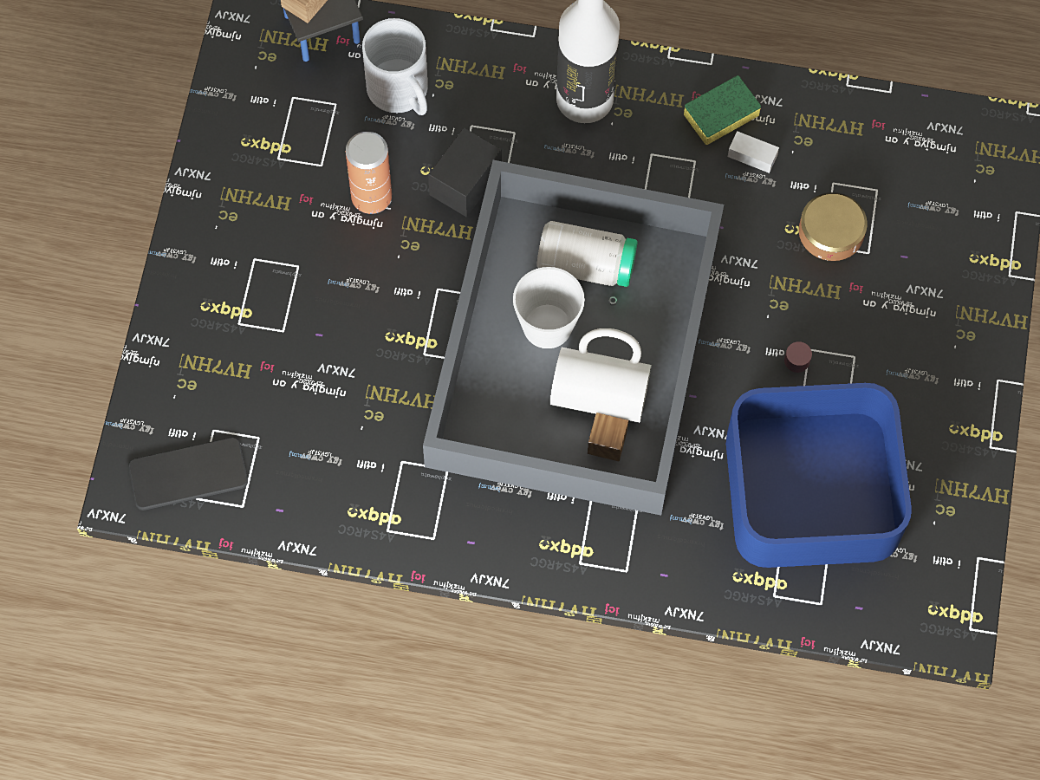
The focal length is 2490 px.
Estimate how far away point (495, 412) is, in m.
3.122
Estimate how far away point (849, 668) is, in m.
3.768
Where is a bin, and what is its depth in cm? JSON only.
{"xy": [817, 475], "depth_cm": 309.3}
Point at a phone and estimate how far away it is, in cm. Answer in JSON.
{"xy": [187, 473], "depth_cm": 308.3}
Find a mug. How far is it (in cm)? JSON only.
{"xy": [601, 380], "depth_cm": 306.2}
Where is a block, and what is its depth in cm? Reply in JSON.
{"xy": [753, 152], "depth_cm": 324.2}
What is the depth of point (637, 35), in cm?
418.3
